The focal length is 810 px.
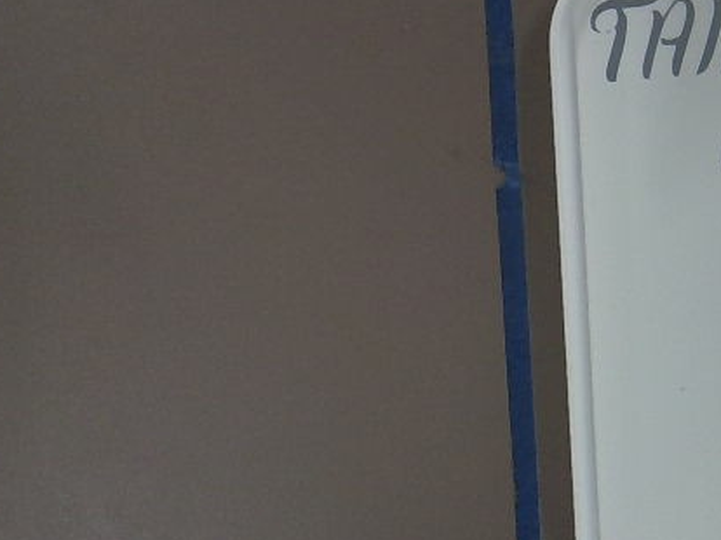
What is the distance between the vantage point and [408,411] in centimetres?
32.7

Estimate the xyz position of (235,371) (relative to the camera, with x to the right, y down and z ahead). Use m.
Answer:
(-0.050, 0.041, 0.333)

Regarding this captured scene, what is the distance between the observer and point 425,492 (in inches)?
13.01

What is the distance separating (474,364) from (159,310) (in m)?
0.13

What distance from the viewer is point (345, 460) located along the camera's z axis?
33.2cm

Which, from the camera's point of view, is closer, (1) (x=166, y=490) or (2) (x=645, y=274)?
(2) (x=645, y=274)

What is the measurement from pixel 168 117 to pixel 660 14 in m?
0.19

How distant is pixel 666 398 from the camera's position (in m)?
0.31

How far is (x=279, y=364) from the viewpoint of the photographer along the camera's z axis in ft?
1.08

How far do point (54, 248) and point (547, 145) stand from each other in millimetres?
199

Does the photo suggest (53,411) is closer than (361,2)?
No

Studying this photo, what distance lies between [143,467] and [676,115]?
10.03 inches

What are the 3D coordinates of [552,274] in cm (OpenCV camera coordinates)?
(7.5, 0.2, 31.3)

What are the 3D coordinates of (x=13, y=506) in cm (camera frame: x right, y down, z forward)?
(-14.4, 9.8, 35.0)

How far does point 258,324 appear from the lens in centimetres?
32.9

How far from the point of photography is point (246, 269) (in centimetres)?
32.6

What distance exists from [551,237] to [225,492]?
16.9 cm

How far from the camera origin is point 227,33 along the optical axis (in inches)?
12.40

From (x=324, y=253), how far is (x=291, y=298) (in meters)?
0.02

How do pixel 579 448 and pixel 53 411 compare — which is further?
pixel 53 411

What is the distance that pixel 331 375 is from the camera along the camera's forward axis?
0.33 metres
